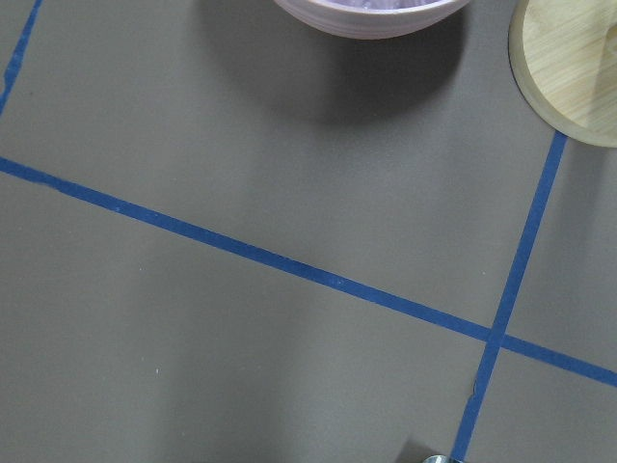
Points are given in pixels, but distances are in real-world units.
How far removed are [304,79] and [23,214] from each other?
22.7 centimetres

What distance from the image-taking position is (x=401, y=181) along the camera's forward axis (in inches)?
12.85

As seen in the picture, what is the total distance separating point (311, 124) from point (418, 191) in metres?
0.09

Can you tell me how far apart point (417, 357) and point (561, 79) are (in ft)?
0.74

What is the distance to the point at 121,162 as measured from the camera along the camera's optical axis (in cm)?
32.5

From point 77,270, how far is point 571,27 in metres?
0.40

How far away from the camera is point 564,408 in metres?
0.32

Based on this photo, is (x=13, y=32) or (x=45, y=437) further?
(x=13, y=32)

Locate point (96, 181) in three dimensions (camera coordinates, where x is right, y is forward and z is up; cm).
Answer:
(-15.5, 32.4, 3.5)

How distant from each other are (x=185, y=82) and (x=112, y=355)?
0.671 ft

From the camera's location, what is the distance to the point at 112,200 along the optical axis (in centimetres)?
32.3

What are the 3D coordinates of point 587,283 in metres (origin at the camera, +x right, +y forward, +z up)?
(0.201, 0.322, -0.038)

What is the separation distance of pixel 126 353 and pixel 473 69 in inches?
12.87

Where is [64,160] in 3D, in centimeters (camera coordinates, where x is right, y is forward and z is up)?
(-17.9, 32.5, 5.1)

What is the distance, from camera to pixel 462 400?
0.32 meters

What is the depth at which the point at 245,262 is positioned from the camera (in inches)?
12.65

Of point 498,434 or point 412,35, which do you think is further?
point 412,35

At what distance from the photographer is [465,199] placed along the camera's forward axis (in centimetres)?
32.6

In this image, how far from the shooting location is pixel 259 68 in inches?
13.05

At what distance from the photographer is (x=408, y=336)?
0.32 metres
